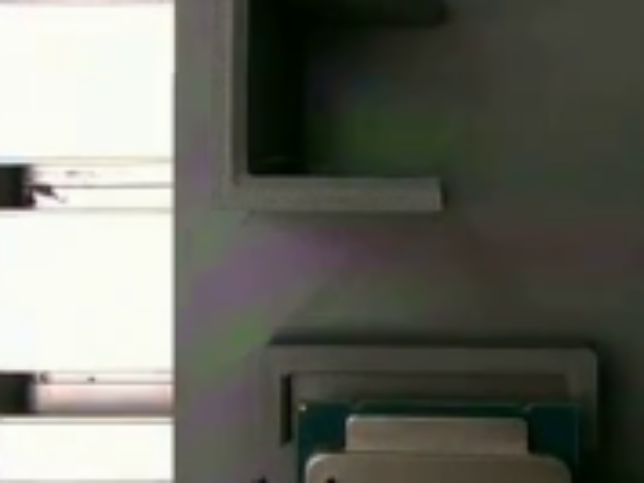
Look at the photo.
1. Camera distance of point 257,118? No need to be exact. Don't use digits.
One hundred forty-three millimetres
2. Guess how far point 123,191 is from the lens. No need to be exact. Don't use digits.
One hundred eighty-eight millimetres
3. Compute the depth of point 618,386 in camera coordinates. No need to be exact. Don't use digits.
One hundred seventy-three millimetres
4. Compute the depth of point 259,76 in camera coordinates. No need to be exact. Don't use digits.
One hundred forty-four millimetres
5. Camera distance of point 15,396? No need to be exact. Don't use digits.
One hundred ninety-two millimetres
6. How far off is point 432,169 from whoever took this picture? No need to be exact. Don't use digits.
One hundred seventy-three millimetres
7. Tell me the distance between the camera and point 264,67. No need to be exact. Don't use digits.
One hundred forty-eight millimetres
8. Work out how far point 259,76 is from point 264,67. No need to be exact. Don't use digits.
Four millimetres
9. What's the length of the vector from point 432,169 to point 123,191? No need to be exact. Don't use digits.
Sixty millimetres
